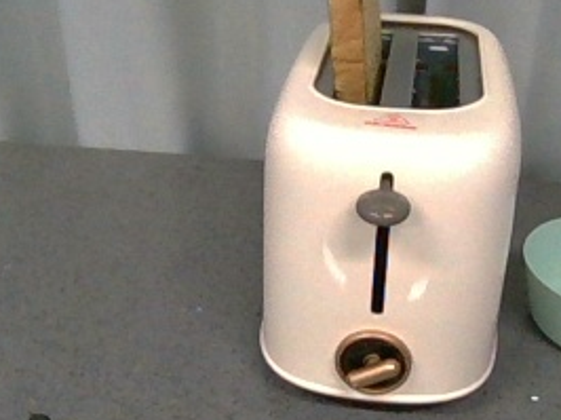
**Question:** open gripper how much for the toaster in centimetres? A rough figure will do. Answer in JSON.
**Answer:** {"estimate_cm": 12}

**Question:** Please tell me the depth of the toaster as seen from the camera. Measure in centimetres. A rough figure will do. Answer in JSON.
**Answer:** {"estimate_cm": 37}

